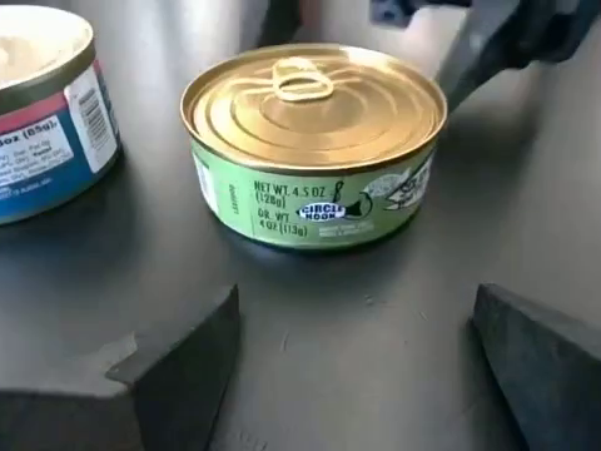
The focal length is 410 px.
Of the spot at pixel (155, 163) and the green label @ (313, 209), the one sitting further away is the spot at pixel (155, 163).
